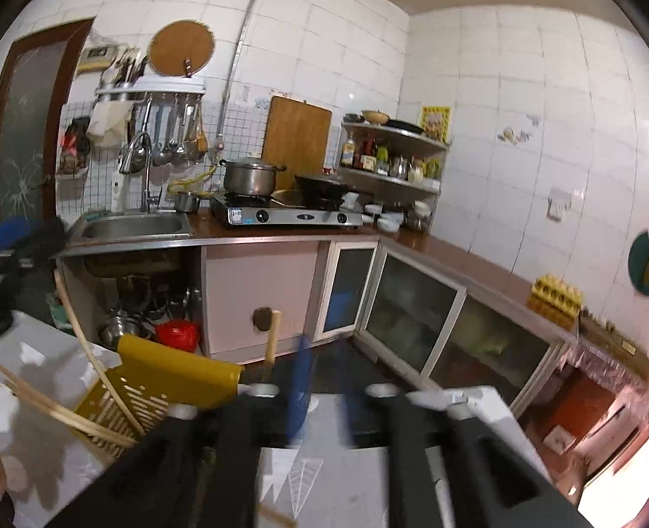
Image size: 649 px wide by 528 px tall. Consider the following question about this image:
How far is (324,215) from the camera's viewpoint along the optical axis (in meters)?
1.23

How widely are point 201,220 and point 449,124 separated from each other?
168.2 cm

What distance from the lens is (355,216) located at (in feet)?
4.41

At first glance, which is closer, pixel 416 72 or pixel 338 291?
pixel 338 291

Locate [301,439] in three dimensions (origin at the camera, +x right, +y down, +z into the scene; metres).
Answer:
(-0.026, 0.212, 0.268)

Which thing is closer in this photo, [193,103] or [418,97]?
[193,103]

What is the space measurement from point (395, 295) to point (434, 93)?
1.51m

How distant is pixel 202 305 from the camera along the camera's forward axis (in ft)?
3.23

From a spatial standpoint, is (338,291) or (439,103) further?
(439,103)

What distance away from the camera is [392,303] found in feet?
4.60

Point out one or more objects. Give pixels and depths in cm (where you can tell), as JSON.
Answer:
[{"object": "white patterned counter", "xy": [41, 440]}, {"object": "wooden stick", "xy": [272, 337]}, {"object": "holder", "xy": [165, 375], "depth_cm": 15.8}]

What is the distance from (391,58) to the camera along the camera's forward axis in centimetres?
160.5

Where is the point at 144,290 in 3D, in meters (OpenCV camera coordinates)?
(-0.838, 0.120, 1.022)

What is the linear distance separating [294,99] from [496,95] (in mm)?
1316

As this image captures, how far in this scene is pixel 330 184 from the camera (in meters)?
1.26

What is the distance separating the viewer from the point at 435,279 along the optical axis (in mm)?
1155

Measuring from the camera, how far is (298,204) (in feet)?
4.37

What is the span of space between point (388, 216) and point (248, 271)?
1.01 meters
